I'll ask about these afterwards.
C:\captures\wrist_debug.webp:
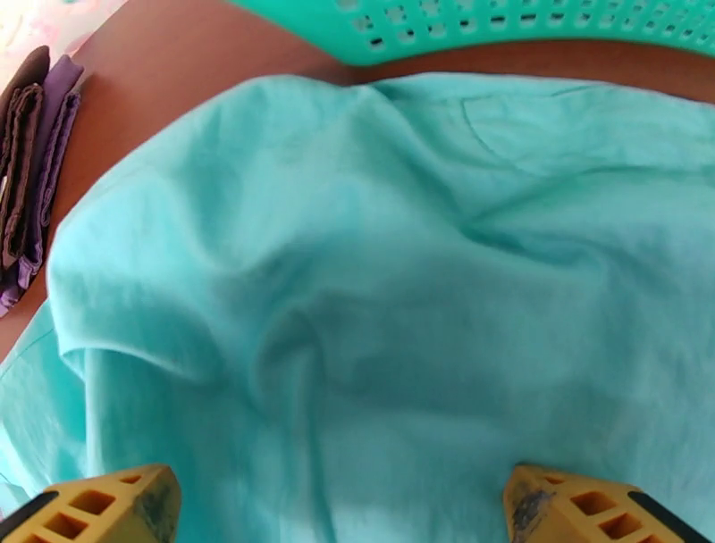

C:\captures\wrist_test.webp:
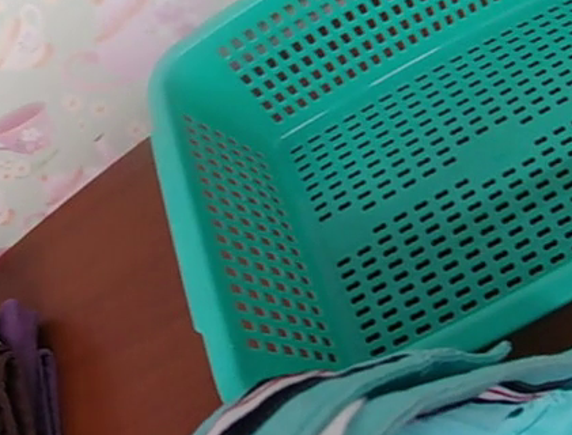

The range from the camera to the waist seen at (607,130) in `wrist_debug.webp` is 0.08 metres.
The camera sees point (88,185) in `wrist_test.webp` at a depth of 0.52 metres.
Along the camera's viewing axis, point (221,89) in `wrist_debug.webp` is 0.15 metres out.
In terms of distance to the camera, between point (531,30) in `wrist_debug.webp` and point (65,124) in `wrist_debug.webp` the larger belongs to point (65,124) in `wrist_debug.webp`.
